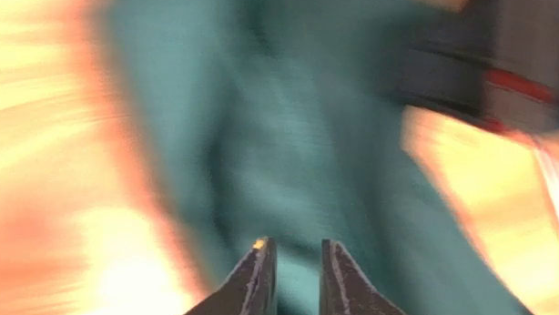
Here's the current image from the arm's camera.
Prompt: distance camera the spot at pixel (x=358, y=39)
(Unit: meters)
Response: approximately 0.302 meters

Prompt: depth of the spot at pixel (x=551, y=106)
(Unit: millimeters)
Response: approximately 180 millimeters

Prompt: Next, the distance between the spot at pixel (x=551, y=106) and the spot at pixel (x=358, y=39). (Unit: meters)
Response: approximately 0.137 meters

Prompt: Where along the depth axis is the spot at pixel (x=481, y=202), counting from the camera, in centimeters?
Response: approximately 33.7 centimeters

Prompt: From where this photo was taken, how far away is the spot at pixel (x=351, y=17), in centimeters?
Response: approximately 30.4 centimeters

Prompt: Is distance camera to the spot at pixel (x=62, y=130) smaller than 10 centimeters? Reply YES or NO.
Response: NO

